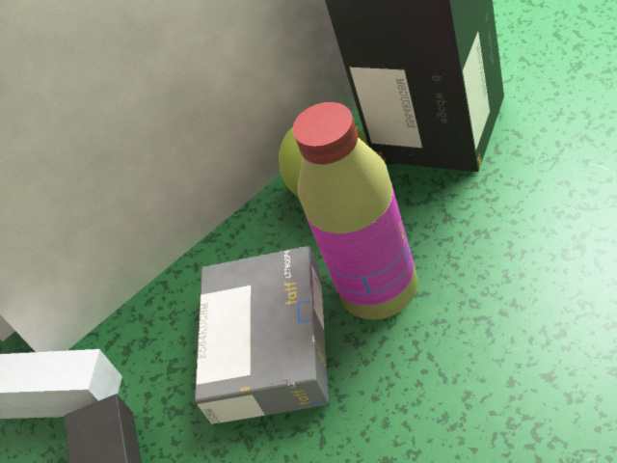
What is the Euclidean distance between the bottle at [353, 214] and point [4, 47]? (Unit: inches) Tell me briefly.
They're about 7.6 inches apart.
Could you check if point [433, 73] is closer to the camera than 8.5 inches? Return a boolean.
False
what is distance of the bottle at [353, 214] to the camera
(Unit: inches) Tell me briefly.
17.4 inches from the camera.
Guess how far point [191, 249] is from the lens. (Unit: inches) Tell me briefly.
That's 23.1 inches.
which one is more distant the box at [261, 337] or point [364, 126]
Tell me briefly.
I'd go with point [364, 126].
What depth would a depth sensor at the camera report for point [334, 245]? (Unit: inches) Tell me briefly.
It's roughly 18.2 inches from the lens.
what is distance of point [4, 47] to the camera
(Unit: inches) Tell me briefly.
Maybe 17.1 inches.
